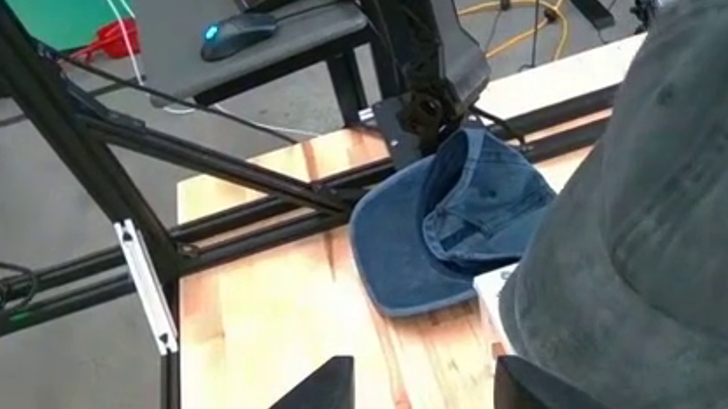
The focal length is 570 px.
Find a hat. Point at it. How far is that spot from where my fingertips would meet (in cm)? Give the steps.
Where the fingertips would meet: at (433, 376), depth ≈ 10.9 cm
Hat: at (443, 221), depth ≈ 63.5 cm
Forward = object depth - fingertip depth = 63.5 - 10.9 = 52.6 cm
Right of the fingertips ≈ 6.3 cm
Down from the fingertips ≈ -8.4 cm
Distance = √(forward² + right² + down²) = √(52.6² + 6.3² + (-8.4)²) = 53.6 cm
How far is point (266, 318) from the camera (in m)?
0.630
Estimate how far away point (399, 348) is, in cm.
57.4
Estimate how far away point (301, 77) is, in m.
2.413
